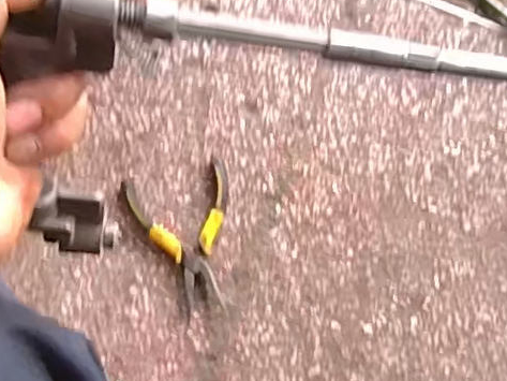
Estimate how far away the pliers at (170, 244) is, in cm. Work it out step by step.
Edges: (210, 159), (210, 306)
Physical size parallel to the image plane ≈ 13.9 cm
Size in the image = 306 - 159 = 147 px
Focal length ≈ 660 px
Distance = focal length * physical size / size in the image = 660 * 13.9 / 147 = 62.4 cm
